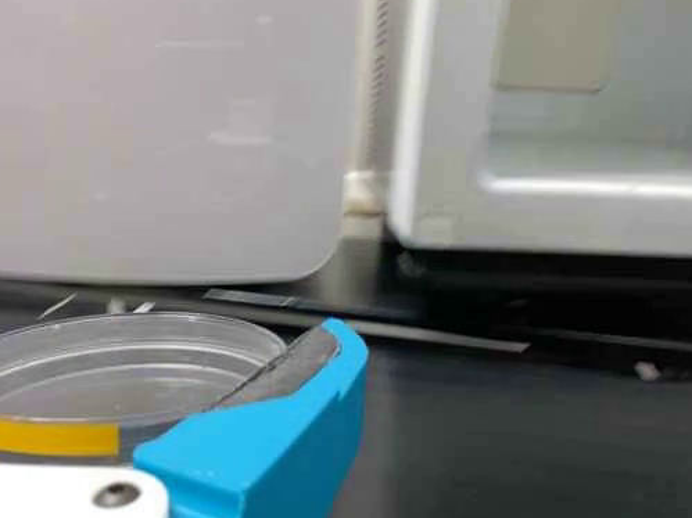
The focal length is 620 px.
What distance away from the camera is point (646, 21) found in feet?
1.595

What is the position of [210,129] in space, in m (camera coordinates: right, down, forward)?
(-0.070, -0.067, 0.322)

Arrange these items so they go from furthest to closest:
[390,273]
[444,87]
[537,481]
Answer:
[390,273] → [444,87] → [537,481]

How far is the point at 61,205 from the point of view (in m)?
0.337

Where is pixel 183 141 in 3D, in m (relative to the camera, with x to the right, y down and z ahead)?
(-0.085, -0.061, 0.325)

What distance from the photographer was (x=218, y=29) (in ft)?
0.997

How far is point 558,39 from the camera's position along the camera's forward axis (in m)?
0.494

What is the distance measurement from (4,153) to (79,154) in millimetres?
40

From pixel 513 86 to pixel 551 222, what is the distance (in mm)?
233

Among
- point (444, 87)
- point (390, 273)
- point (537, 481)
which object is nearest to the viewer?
point (537, 481)

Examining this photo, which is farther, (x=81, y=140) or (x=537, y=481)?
(x=81, y=140)

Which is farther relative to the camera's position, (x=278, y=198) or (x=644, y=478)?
(x=278, y=198)

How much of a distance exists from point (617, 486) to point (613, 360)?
0.324 ft

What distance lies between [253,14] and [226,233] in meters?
0.113

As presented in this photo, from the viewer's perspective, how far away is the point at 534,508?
0.191 meters

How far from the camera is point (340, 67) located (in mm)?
313

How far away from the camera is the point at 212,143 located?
0.325 m

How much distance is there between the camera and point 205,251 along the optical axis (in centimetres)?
34.8

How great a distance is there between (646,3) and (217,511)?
20.59 inches

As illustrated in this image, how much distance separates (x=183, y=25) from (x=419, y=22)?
0.113m

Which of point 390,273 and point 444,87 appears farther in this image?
point 390,273

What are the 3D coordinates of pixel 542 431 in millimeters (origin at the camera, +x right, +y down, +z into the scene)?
(71, 63, 231)

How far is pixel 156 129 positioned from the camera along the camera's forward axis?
0.322 meters
